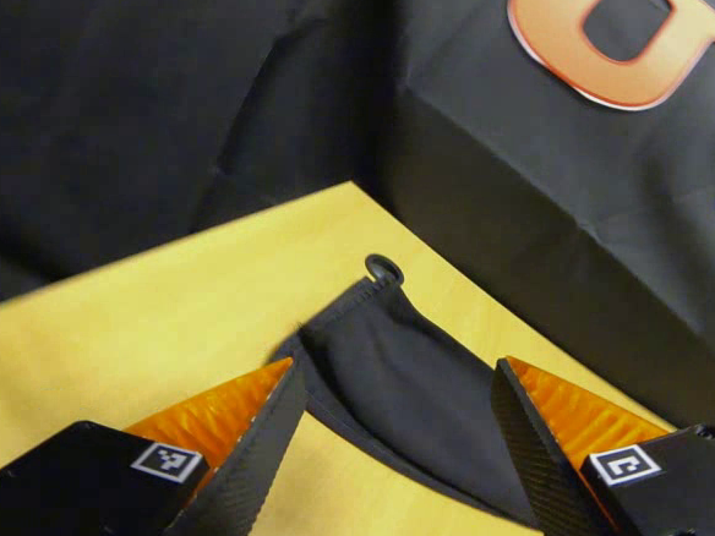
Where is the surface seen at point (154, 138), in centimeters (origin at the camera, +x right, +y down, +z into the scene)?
(-32.0, -20.8, 51.6)

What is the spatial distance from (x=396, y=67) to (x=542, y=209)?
299 millimetres

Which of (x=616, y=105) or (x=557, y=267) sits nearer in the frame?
(x=616, y=105)

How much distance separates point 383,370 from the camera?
0.301 m

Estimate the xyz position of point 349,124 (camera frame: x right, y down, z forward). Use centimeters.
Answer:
(-1.6, -24.0, 54.5)

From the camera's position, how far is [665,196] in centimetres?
39.0

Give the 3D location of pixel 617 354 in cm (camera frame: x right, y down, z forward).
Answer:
(39.8, 17.2, 50.7)

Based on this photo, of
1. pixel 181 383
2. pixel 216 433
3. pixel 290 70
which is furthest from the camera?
pixel 290 70

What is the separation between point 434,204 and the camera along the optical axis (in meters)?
0.534

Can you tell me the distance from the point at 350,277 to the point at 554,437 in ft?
1.040

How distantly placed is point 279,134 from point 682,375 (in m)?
0.825

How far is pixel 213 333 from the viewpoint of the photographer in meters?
0.253

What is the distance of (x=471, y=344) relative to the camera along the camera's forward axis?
1.379 feet

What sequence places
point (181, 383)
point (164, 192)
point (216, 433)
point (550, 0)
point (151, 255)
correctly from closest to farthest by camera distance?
point (216, 433) → point (181, 383) → point (151, 255) → point (550, 0) → point (164, 192)

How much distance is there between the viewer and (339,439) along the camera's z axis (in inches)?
9.48

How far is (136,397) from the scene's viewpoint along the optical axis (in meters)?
0.185

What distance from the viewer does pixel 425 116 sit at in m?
0.479

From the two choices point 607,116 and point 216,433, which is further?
point 607,116

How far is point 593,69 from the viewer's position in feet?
1.228

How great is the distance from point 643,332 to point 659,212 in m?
0.212

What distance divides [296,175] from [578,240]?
1.456ft

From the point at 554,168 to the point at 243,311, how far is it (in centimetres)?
41.0

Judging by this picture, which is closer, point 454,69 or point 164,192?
point 454,69
